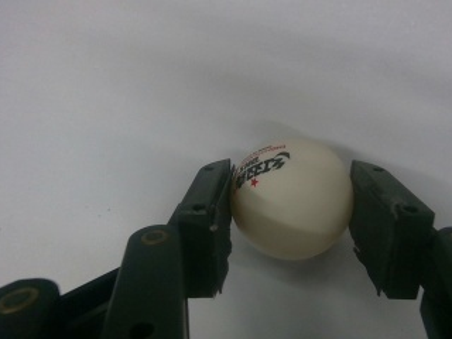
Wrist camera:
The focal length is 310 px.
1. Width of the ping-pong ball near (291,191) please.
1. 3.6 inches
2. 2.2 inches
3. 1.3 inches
3
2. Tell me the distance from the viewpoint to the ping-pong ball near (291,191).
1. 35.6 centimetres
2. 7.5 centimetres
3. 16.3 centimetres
2
